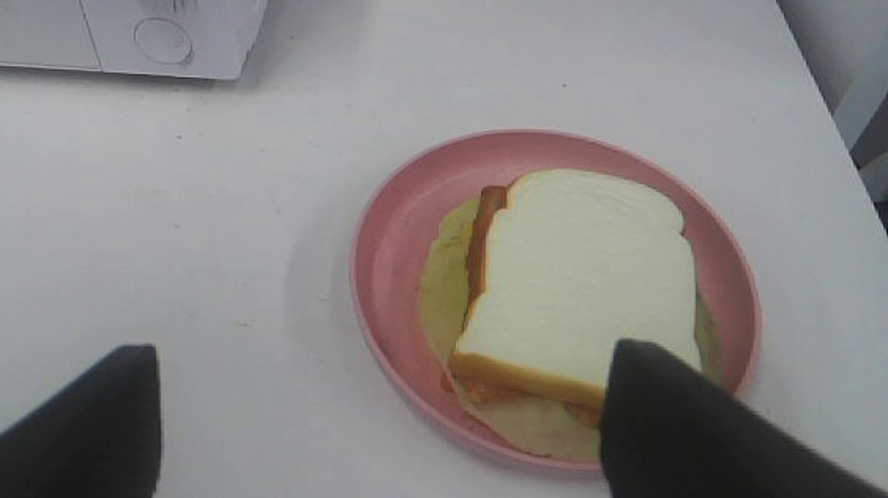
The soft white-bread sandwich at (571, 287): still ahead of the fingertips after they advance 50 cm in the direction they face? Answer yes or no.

No.

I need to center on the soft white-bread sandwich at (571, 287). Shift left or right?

Right.

